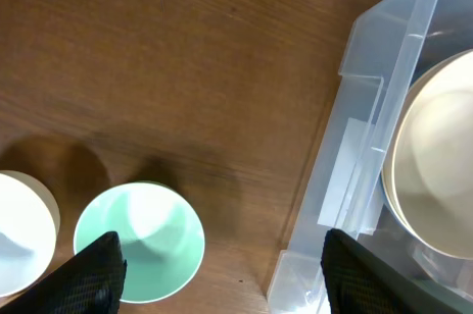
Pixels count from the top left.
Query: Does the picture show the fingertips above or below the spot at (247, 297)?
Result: above
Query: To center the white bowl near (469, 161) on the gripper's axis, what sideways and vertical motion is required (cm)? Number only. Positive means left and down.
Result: (-26.5, 11.5)
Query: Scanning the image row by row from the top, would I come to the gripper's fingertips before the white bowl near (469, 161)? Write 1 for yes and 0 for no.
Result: 0
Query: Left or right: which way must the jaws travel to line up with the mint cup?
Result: left
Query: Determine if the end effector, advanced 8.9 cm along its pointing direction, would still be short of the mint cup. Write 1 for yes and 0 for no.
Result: 1
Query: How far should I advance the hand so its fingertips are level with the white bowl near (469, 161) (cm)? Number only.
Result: 23.7
